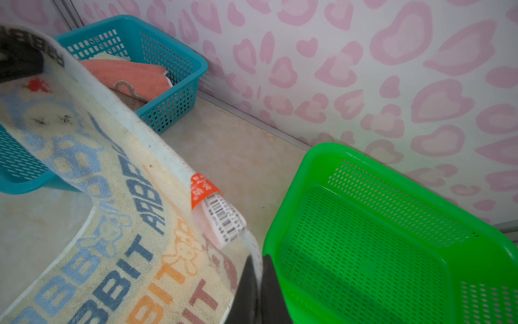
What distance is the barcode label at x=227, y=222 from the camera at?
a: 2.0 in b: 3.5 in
b: 3.5 in
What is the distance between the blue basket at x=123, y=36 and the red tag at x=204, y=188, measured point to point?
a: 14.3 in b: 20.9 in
b: 20.9 in
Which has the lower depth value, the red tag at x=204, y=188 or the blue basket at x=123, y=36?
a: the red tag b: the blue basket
a: the red tag
